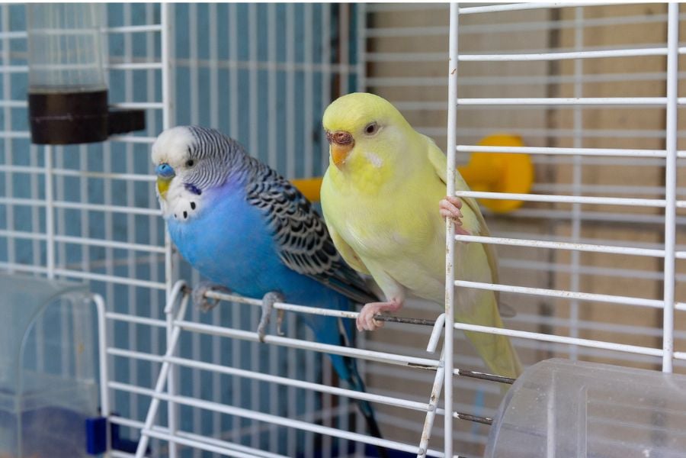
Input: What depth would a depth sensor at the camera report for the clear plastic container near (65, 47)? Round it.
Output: around 0.50 metres
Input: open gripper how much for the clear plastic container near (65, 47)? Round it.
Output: around 0.03 metres
